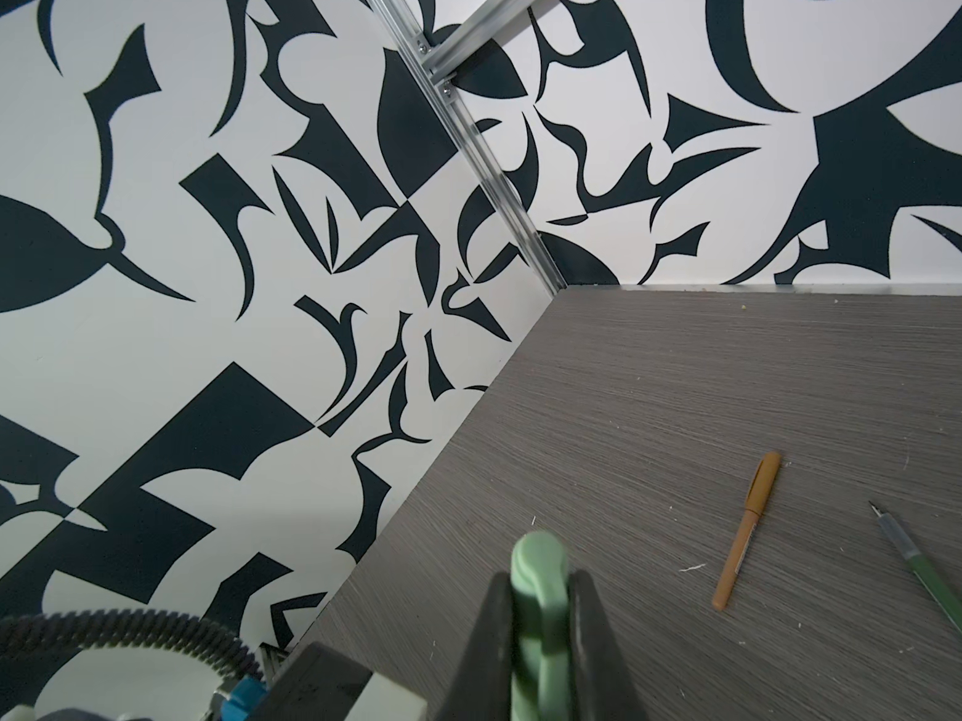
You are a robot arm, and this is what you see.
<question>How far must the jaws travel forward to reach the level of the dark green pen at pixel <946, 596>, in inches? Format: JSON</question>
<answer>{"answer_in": 4.2}</answer>
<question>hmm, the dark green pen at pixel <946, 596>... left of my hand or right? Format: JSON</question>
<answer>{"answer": "right"}</answer>
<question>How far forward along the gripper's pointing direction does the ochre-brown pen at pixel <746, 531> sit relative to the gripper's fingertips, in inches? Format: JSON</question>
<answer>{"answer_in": 7.3}</answer>
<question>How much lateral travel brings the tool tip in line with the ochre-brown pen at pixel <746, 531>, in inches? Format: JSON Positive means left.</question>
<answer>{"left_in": -7.0}</answer>
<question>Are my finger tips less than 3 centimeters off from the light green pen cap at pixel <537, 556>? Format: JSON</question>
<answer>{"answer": true}</answer>
